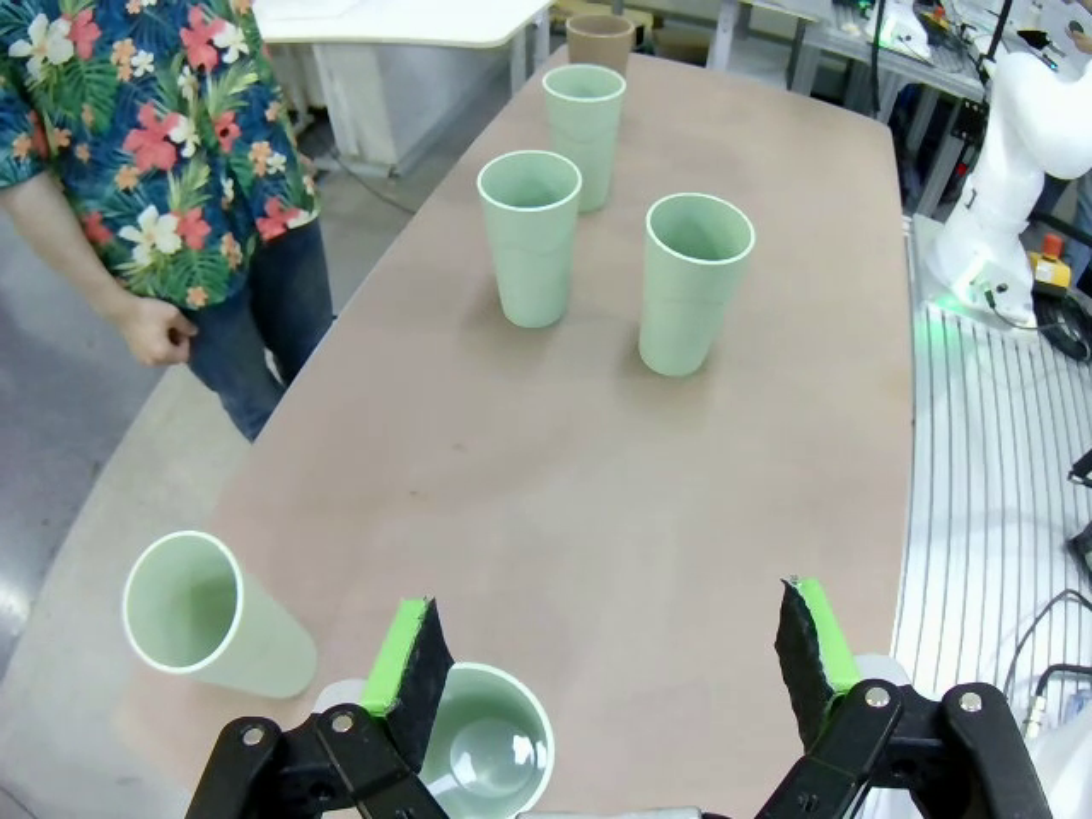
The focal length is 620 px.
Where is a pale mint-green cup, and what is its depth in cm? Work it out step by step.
Pixel: (700, 238)
Endpoints: (644, 282), (735, 287)
Apparent size = √((735 − 644)² + (287 − 282)²) = 91 px
Physical size ≈ 7.4 cm
Depth = focal length × physical size / apparent size = 620 × 7.4 / 91 = 50.4 cm
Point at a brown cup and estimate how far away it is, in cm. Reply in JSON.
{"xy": [601, 38], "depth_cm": 67.6}
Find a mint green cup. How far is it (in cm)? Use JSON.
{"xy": [592, 106], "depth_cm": 58.6}
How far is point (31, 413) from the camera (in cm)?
167.0
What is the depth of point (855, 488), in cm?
52.2
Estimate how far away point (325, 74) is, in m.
1.963
